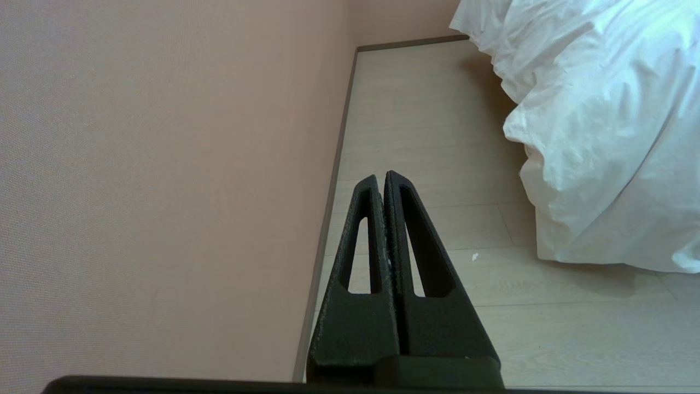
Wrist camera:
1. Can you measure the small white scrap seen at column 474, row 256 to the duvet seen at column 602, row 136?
About 44.9 centimetres.
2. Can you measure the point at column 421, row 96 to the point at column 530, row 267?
About 127.8 centimetres.
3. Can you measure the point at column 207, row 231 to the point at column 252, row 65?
About 33.9 centimetres.
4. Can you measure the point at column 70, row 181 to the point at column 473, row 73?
About 220.4 centimetres.
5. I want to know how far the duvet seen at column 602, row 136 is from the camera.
About 66.6 centimetres.
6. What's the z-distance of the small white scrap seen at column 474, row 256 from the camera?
About 99.5 centimetres.
